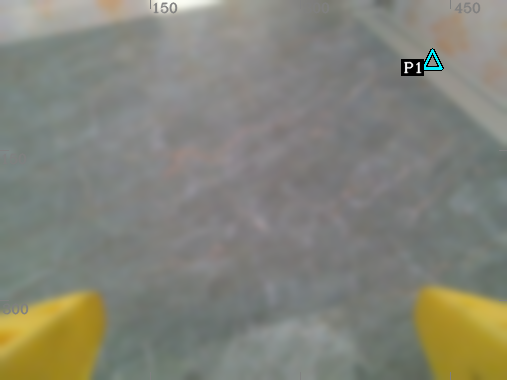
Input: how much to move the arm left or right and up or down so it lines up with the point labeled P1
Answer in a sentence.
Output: In the wrist camera view, aligning the jaws with the point labeled P1 takes a move of 17 centimetres to the right and 5 centimetres up.
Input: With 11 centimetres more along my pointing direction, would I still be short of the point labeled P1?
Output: yes
